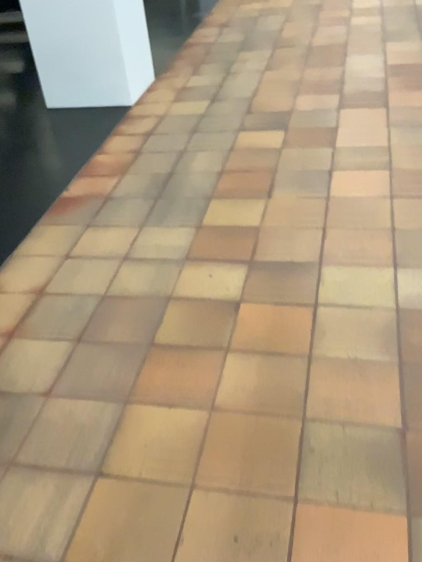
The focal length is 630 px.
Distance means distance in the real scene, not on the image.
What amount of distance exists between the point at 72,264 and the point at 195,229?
0.51m

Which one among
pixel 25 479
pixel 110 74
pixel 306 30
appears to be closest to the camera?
pixel 25 479

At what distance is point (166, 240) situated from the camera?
2515 mm

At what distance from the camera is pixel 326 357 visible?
1879mm

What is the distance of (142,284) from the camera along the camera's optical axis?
2.28m

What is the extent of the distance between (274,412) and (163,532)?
1.47 ft

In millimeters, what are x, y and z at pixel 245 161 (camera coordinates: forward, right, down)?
(3044, 165, -576)

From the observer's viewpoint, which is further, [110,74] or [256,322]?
[110,74]

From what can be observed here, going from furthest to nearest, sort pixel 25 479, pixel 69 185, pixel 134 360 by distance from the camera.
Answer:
pixel 69 185, pixel 134 360, pixel 25 479

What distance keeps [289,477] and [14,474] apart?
2.33 ft

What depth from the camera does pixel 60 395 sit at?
1.85 metres

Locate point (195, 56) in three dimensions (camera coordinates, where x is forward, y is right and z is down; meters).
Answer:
(4.65, -0.12, -1.66)

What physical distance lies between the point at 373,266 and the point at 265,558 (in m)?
1.17

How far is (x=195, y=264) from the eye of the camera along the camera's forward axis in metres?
2.35

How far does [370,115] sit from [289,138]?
1.64 feet

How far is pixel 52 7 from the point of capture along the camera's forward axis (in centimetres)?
363

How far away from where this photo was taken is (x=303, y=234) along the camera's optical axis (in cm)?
245

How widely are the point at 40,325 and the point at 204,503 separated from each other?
3.05 feet

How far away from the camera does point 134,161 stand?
319cm

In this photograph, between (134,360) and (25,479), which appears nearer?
(25,479)

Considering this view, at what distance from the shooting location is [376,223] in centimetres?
247

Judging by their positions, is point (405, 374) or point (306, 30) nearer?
point (405, 374)

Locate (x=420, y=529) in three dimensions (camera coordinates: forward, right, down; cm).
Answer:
(141, 46, 55)
